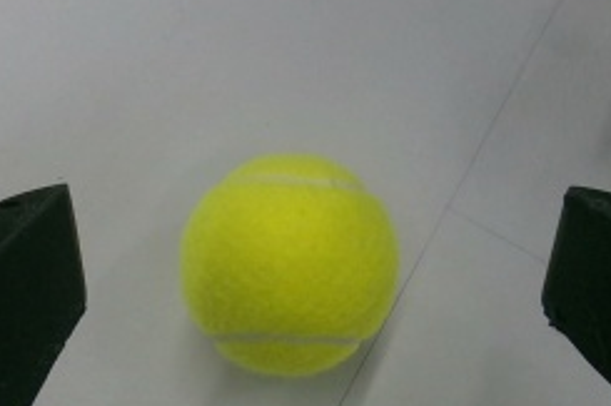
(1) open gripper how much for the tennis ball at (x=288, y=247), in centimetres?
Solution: It's about 5.9 centimetres across.
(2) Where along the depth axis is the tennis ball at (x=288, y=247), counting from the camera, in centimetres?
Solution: I'd say 13.7 centimetres.
